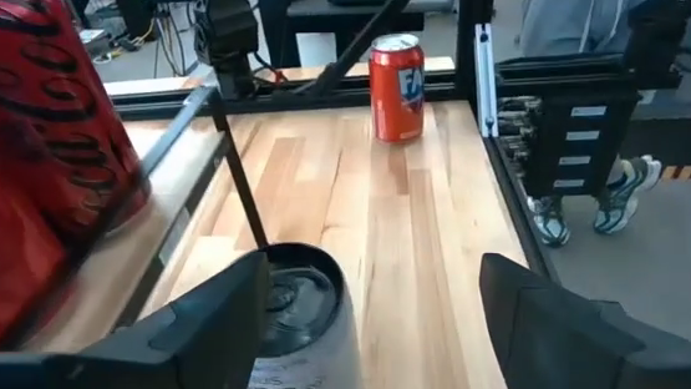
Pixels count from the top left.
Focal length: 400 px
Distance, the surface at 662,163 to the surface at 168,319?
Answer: around 250.5 centimetres
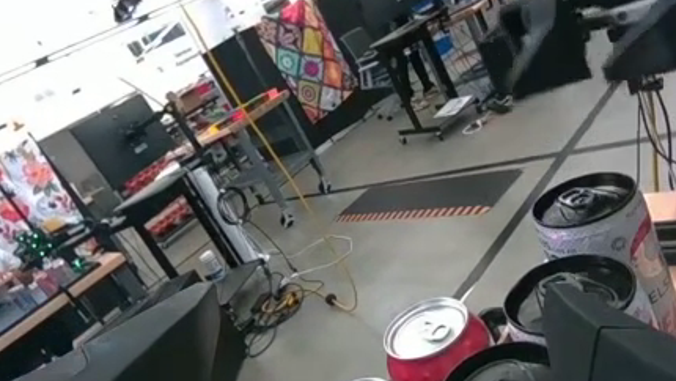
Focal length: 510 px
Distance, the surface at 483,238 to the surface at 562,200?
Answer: around 244.8 centimetres
